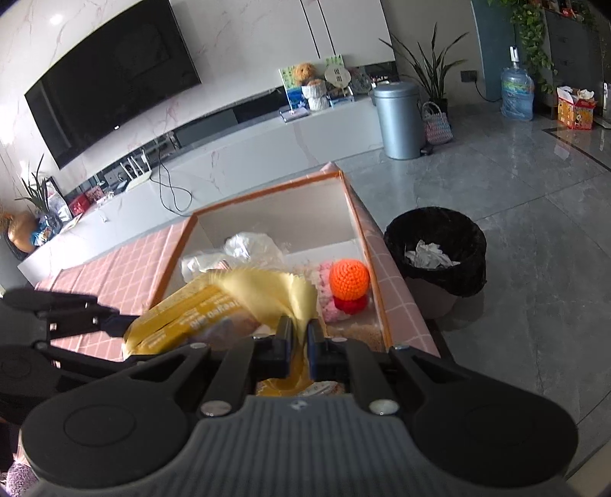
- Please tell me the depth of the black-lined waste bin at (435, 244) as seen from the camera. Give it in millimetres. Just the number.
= 717
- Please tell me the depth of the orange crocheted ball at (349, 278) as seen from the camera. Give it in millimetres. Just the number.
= 274
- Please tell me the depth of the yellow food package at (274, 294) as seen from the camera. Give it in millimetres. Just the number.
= 142
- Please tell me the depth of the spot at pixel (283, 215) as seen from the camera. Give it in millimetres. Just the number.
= 378
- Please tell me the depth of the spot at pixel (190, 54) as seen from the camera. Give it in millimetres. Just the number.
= 1276
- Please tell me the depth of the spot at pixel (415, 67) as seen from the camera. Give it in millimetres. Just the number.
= 1340
